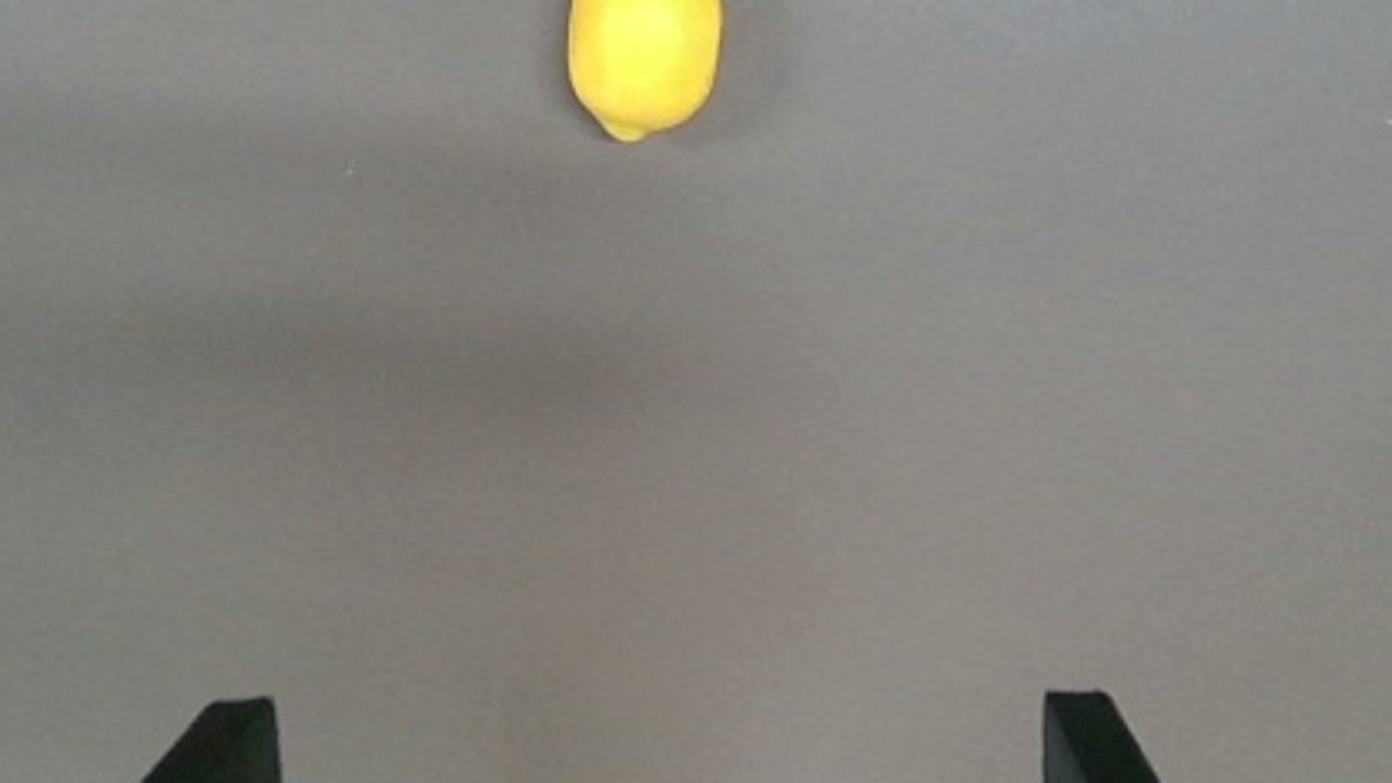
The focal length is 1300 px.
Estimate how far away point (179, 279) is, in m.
0.582
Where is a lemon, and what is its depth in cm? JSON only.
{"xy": [647, 8], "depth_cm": 49.7}
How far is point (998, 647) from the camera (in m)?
0.611
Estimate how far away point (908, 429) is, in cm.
59.1
